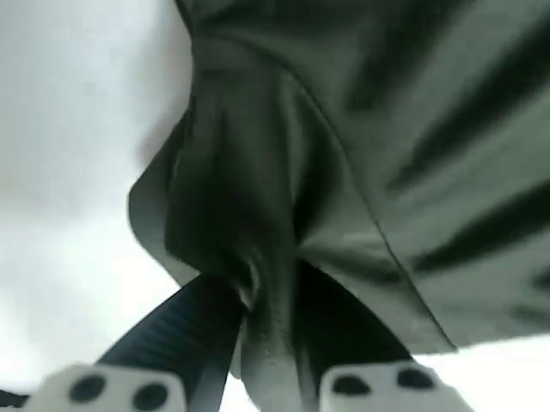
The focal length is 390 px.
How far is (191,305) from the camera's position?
4.15 inches

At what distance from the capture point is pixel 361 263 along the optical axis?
13.4 centimetres

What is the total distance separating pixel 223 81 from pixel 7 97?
68mm

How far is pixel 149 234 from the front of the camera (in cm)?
13.4

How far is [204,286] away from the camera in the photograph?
0.116 meters

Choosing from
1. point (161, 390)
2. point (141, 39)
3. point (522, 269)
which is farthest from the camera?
point (522, 269)

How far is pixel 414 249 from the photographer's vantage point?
13.1 cm

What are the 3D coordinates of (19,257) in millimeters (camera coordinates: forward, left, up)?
(148, 101, -19)

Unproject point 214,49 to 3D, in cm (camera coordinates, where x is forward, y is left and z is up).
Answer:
(10.6, 1.9, 4.3)

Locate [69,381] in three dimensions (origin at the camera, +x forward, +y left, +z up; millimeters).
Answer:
(72, 40, -33)

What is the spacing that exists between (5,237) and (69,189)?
0.037m

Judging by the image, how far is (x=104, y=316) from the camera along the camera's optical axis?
160 mm

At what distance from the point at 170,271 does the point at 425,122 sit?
0.101 m

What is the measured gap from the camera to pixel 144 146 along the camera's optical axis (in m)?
0.122

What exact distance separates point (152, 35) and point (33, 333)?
139 millimetres

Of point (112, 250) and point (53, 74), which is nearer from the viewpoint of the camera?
point (53, 74)

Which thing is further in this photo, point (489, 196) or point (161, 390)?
point (489, 196)

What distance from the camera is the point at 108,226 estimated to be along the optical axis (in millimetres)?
139

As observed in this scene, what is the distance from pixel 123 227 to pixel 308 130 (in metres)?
0.075

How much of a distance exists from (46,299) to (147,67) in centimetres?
10.7

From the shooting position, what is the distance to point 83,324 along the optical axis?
0.163 metres

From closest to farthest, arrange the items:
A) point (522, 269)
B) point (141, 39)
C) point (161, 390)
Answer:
point (161, 390), point (141, 39), point (522, 269)

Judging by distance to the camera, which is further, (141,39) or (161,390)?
(141,39)
